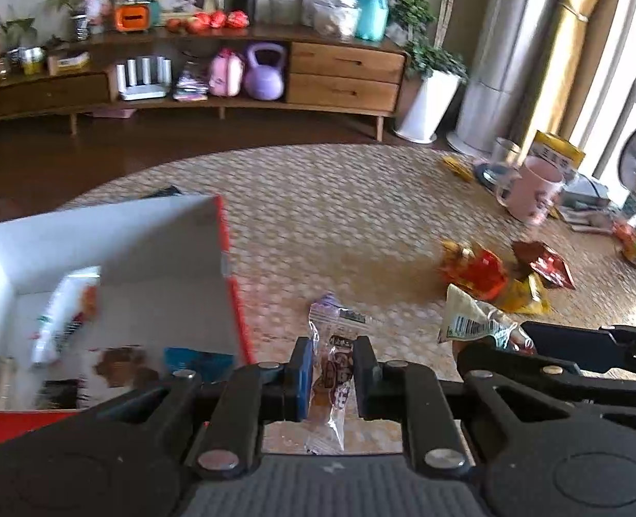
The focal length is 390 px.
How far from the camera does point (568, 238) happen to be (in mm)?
589

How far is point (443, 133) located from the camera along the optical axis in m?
1.98

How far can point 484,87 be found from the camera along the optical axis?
5.348 ft

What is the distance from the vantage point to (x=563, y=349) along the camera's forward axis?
153 mm

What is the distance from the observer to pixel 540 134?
57.7 centimetres

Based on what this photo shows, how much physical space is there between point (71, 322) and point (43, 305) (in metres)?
0.07

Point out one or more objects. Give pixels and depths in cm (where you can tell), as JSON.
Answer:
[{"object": "round lace-patterned worktop", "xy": [361, 220]}, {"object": "white snack packet", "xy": [60, 318], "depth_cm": 31.3}, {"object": "small clear-wrapped brown snack stick", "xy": [333, 375]}]

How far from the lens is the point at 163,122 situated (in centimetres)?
176.2

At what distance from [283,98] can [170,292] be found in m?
1.46

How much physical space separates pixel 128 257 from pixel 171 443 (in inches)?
14.39

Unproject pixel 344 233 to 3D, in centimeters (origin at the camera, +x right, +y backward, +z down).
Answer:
(3.5, -52.2, -3.4)

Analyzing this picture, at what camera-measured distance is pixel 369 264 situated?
0.48m

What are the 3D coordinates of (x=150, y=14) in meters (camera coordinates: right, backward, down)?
(-0.772, -1.374, -1.097)

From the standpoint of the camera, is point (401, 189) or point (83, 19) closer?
point (401, 189)

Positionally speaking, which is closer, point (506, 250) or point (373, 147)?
point (506, 250)

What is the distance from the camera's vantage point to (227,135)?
170.4 centimetres

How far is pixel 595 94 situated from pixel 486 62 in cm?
56.0

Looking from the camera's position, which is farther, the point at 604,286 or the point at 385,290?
the point at 604,286
